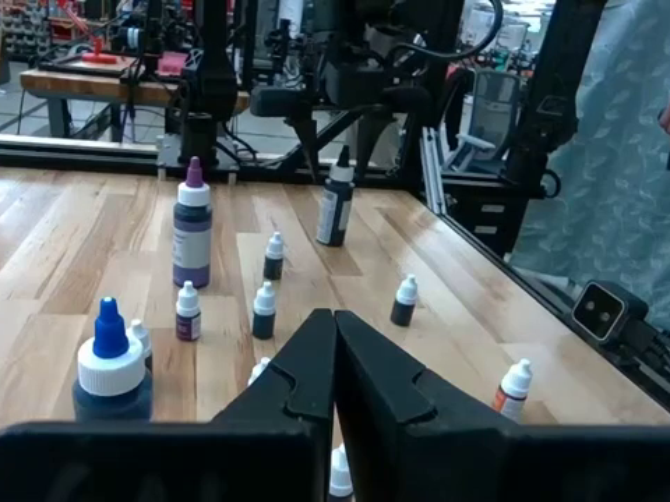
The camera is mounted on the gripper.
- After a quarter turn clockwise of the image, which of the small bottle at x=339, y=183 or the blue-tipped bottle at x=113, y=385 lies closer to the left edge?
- The blue-tipped bottle
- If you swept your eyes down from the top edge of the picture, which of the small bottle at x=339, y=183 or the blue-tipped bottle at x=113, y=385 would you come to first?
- The small bottle
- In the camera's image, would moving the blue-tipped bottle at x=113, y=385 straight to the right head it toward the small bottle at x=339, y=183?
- Yes
